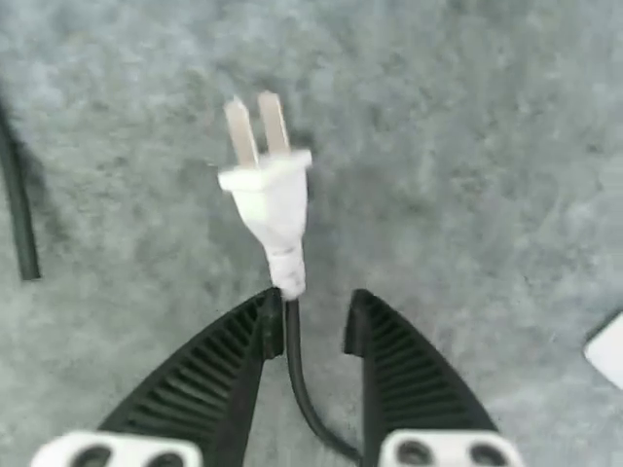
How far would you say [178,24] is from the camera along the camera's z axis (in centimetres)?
10.8

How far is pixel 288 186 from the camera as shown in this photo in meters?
0.107

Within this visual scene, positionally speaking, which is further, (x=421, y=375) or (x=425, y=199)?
(x=425, y=199)

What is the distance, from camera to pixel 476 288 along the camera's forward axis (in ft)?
0.458

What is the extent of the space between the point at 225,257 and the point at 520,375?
0.353 ft

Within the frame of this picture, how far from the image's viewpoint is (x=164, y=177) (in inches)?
4.65

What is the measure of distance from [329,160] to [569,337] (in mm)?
103

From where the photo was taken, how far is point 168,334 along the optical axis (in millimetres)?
132

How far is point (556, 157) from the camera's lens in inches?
5.11

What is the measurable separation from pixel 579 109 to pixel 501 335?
73 millimetres

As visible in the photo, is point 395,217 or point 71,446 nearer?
point 71,446

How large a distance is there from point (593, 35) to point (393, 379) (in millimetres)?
108

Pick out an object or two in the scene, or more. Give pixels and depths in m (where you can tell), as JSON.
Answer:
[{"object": "black cable", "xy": [291, 360]}, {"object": "plug", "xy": [268, 196]}, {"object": "prongs", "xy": [274, 122], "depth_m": 0.114}]

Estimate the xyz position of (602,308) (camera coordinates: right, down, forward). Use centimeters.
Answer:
(9.4, 2.5, 14.7)

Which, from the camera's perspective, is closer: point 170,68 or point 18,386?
point 170,68

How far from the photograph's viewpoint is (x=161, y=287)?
12.7 cm

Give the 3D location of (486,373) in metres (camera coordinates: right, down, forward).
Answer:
(0.056, 0.047, 0.150)

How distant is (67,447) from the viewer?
7.0cm
